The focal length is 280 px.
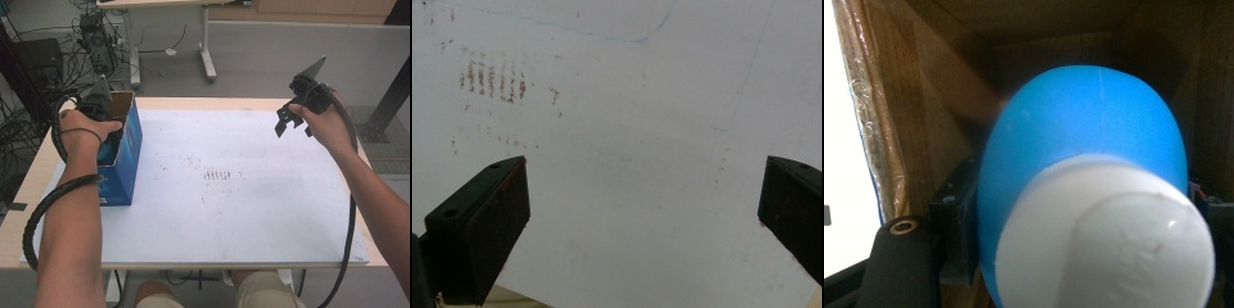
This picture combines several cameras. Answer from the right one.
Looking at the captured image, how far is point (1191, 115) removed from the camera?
0.320ft

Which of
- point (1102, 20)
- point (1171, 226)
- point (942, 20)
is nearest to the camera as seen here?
point (1171, 226)

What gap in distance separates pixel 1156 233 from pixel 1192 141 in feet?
0.16

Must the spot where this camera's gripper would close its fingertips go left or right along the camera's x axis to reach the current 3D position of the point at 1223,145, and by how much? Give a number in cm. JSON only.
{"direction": "right", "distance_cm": 4.5}

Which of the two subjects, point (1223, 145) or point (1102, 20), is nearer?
point (1223, 145)

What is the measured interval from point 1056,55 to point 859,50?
179 mm

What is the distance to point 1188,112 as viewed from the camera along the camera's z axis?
0.333 feet

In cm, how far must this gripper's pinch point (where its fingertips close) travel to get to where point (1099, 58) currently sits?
14.3

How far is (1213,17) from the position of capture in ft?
0.27

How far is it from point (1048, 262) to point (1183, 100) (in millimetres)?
88

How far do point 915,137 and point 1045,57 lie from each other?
0.536 ft

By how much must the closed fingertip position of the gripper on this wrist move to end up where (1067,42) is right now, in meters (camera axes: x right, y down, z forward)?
(0.016, -0.096, 0.107)

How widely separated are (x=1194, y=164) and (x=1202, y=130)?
12 millimetres

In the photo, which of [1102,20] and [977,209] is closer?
[977,209]

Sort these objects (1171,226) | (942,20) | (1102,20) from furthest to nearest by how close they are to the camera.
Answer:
(1102,20), (942,20), (1171,226)

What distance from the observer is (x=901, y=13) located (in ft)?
0.27

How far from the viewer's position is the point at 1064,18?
0.17 m

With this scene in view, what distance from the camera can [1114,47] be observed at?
0.21 m

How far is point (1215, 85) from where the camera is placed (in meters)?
0.08

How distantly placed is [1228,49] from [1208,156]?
0.104ft

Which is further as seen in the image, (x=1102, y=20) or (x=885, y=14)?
(x=1102, y=20)

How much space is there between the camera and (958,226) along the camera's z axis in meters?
0.07

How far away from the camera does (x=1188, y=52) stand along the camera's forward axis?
0.328ft

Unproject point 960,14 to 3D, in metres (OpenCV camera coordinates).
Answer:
(-0.031, -0.063, 0.126)

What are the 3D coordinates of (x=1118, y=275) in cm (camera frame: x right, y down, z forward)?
(1.7, 2.3, 5.2)

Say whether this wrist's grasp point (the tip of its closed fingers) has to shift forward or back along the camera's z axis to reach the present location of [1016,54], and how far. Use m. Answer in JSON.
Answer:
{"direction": "forward", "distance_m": 0.112}

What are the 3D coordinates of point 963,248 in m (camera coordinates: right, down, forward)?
(-0.016, 0.024, 0.071)
